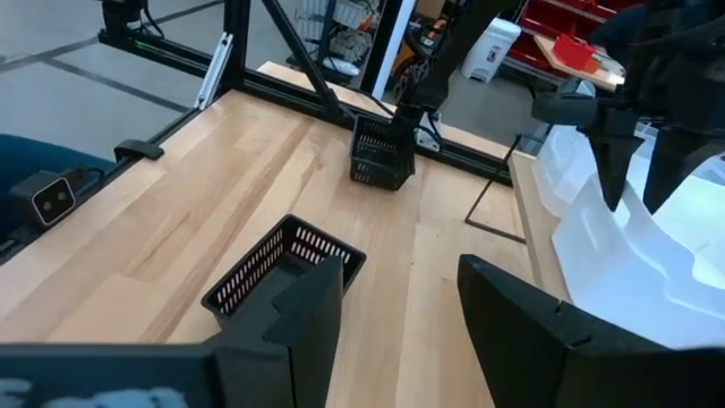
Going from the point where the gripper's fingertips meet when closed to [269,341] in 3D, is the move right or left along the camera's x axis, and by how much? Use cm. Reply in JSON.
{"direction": "left", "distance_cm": 2.6}

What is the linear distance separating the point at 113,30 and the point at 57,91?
157.5cm

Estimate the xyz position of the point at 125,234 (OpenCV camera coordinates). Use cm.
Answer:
(-27.7, 3.2, 42.5)

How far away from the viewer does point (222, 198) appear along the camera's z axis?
0.509 metres

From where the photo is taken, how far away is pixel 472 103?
10.726 ft

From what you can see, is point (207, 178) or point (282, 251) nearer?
point (282, 251)

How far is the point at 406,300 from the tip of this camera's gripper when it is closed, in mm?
377

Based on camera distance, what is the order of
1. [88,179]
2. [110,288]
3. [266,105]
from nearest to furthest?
[110,288] < [88,179] < [266,105]

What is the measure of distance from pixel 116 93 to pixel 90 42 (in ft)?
2.106

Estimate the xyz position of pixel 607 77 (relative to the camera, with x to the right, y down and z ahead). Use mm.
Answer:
(1463, -773, 2188)

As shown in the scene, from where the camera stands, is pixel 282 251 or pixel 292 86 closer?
pixel 282 251

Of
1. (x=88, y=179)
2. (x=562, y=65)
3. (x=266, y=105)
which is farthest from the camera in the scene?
(x=562, y=65)

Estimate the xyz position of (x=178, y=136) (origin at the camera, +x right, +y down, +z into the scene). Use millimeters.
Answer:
(-293, -111, 580)

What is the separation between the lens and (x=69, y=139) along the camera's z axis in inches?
64.45

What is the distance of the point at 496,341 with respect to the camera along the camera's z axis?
0.269ft

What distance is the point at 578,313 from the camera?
0.228 ft

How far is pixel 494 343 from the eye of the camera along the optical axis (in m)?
0.083

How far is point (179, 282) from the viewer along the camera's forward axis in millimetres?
400

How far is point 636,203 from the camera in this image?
0.959 ft

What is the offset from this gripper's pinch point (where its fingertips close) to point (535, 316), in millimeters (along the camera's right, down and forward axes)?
(21, 2, -42)

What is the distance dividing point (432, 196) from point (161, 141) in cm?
44.8

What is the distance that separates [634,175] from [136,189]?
57.9 centimetres

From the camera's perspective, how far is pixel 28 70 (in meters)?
1.909

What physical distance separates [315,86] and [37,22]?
8.665 feet

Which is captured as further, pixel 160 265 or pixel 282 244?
pixel 282 244

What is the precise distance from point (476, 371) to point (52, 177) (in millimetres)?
514

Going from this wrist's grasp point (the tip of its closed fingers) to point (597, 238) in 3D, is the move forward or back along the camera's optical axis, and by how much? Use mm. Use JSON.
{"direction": "forward", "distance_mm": 209}
